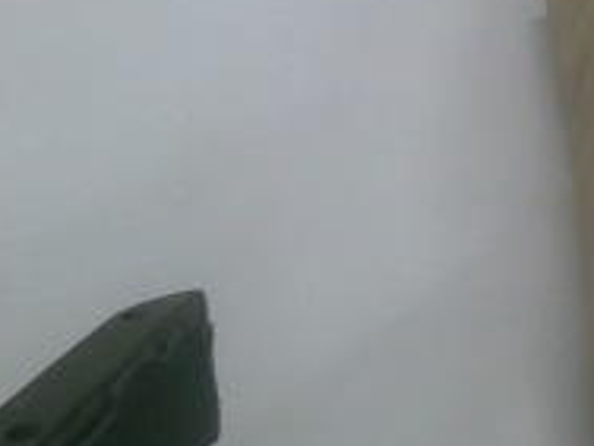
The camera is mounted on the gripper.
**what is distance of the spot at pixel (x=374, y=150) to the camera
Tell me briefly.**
It's roughly 23.7 cm from the lens.

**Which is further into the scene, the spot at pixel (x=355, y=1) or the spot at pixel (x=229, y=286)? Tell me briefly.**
That's the spot at pixel (x=355, y=1).

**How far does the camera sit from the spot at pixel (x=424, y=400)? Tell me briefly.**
That's 18.2 cm.

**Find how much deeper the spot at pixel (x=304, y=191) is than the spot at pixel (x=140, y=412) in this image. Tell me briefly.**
I'd say 14.9 cm.

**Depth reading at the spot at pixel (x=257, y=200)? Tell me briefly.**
It's 22.3 cm away.

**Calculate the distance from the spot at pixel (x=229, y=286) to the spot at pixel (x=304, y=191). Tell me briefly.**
Roughly 4.2 cm.

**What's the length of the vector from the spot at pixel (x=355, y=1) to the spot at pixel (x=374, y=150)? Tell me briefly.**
I get 8.1 cm.

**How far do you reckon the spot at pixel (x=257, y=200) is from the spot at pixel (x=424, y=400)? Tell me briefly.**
8.3 cm

